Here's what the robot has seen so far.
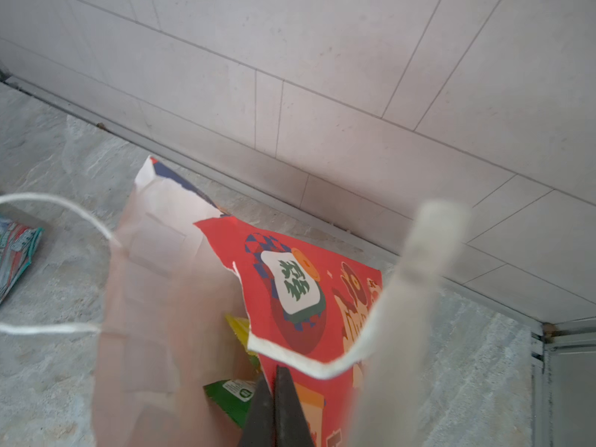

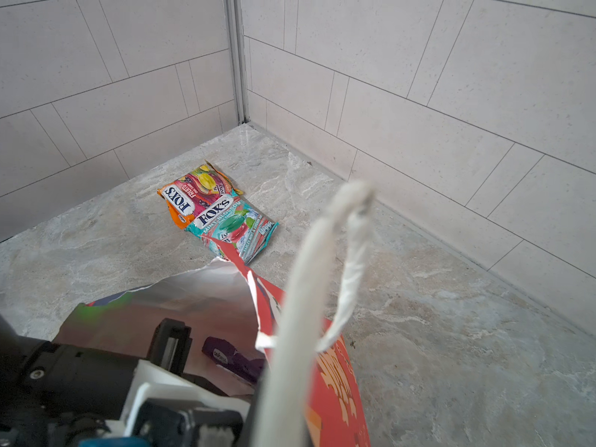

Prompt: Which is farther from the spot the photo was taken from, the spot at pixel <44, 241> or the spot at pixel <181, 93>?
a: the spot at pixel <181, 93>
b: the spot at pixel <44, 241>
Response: a

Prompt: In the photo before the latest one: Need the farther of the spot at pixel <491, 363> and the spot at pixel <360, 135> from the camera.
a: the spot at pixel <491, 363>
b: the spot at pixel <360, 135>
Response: a

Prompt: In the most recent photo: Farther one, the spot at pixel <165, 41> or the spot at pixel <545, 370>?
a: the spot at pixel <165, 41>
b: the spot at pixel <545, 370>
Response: a

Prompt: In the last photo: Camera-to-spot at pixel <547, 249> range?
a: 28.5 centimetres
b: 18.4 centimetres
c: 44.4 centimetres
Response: c

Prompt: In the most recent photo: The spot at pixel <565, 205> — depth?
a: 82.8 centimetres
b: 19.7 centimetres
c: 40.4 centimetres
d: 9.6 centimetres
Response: c

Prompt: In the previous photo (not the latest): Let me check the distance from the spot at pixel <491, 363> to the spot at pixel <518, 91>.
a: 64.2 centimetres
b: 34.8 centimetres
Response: b

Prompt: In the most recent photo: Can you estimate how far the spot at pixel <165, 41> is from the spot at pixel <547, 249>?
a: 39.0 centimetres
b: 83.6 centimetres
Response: b

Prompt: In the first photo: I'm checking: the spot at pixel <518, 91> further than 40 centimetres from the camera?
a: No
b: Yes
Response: a

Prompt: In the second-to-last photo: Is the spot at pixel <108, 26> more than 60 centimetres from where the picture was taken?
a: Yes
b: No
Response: b

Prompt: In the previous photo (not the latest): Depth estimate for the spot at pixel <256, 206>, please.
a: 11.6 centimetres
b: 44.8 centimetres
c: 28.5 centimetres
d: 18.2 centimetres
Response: b

